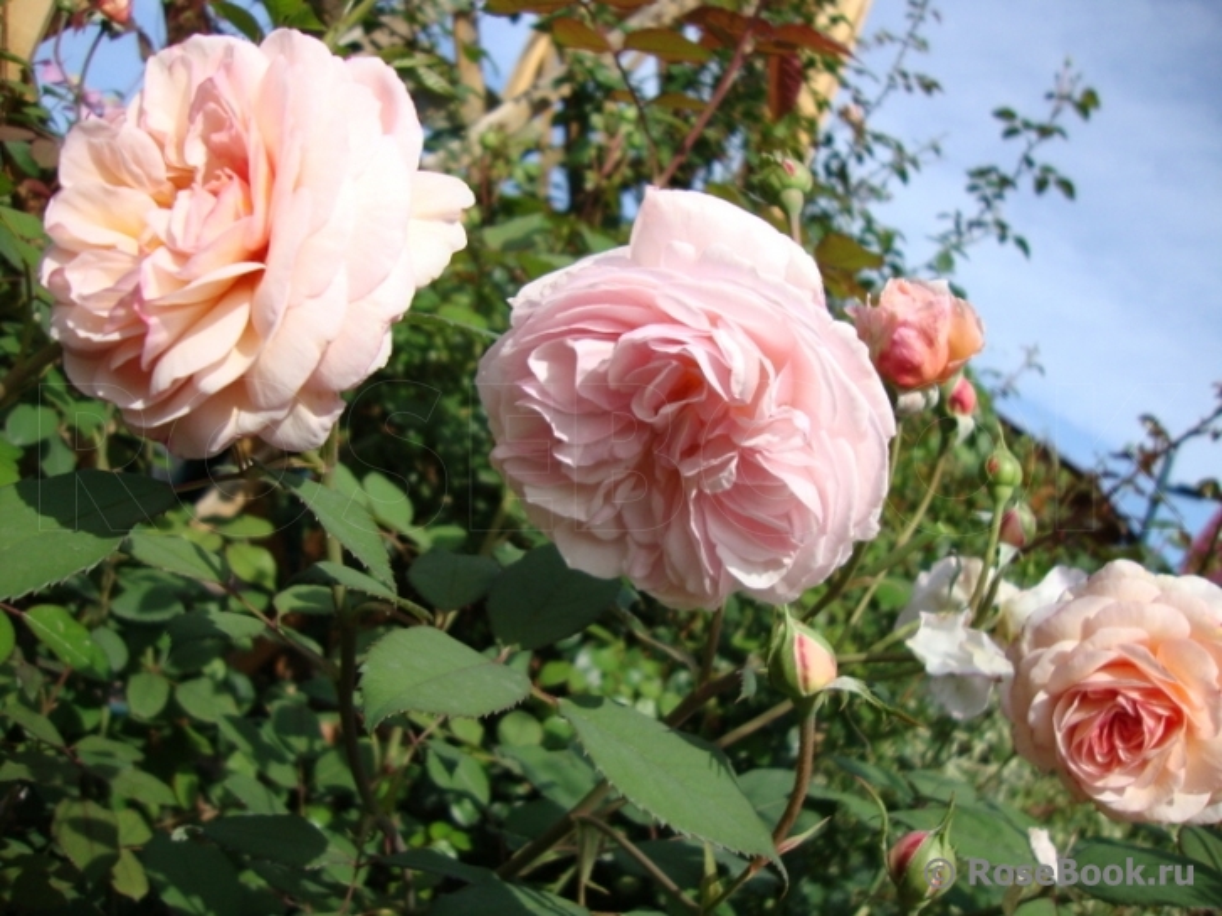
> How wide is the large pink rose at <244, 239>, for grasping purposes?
8.6 cm
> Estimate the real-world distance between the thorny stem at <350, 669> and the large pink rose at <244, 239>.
11.3 cm
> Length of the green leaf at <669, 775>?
5.6 cm
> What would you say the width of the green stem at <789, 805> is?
0.4 cm
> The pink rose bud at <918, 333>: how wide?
3.3 cm
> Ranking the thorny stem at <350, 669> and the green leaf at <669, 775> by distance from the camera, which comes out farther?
the thorny stem
